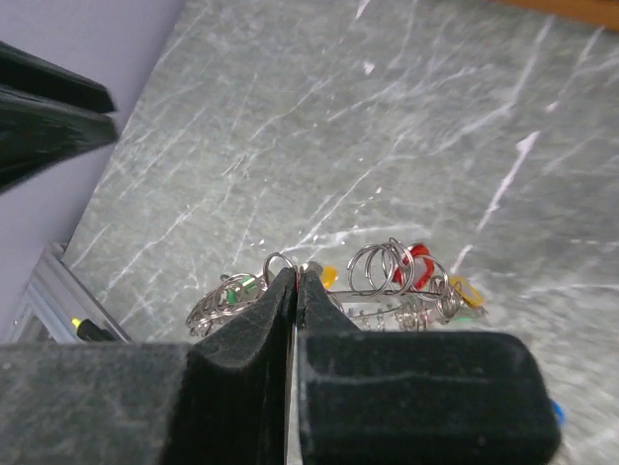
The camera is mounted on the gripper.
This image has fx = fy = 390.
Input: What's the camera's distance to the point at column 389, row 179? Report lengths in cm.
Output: 38.6 cm
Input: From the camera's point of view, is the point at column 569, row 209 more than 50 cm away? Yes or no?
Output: no
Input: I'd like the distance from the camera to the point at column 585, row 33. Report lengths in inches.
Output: 12.8 in
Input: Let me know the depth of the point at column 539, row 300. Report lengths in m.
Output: 0.314 m
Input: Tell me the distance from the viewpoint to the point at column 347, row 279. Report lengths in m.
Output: 0.390 m
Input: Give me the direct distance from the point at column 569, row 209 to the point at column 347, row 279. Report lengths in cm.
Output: 20.2 cm
